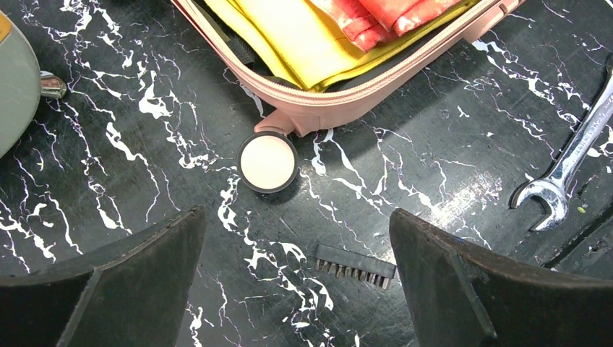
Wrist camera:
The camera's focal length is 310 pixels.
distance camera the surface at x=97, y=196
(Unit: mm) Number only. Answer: 326
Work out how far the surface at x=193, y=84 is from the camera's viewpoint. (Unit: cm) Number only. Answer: 34.1
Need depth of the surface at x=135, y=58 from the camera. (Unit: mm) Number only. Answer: 350
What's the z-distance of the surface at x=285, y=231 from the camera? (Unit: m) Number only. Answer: 0.312
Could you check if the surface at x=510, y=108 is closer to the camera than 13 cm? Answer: no
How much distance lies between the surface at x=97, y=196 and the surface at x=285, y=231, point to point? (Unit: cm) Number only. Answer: 20.2
